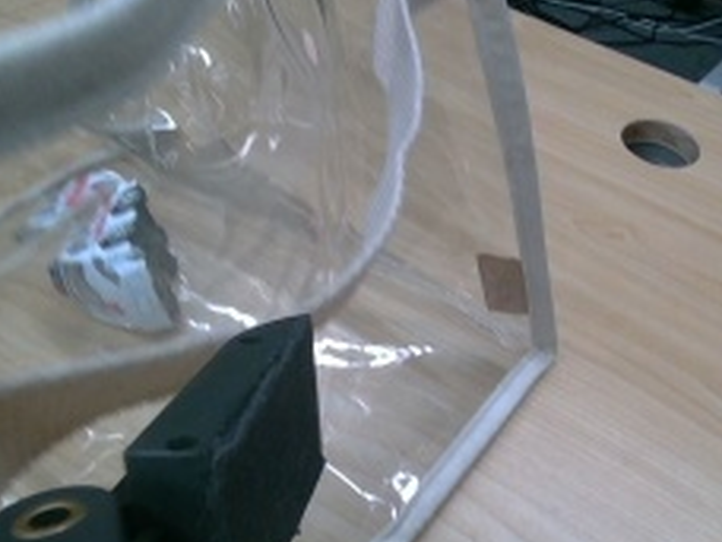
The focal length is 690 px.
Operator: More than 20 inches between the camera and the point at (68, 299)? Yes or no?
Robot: No.
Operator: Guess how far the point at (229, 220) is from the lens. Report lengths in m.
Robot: Around 0.353 metres.
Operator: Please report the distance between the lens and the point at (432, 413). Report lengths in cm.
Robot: It's roughly 27.3 centimetres from the lens.
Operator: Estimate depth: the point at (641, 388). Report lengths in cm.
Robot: Estimated at 27.9 centimetres.
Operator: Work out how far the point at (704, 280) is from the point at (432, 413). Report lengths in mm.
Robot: Looks like 159 millimetres.
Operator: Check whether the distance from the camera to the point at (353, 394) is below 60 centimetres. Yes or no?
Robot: Yes.
